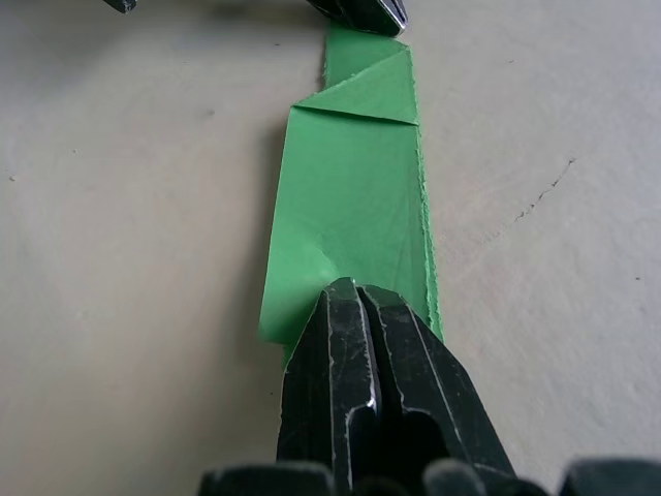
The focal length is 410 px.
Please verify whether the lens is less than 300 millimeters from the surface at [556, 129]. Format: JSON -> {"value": true}
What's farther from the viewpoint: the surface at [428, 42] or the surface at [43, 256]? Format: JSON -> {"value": "surface at [428, 42]"}
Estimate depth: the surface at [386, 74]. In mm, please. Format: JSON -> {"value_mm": 143}
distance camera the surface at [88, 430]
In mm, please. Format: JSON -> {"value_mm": 95}
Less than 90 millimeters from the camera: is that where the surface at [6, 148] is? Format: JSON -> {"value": false}
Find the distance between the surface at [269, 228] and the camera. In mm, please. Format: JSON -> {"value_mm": 118}
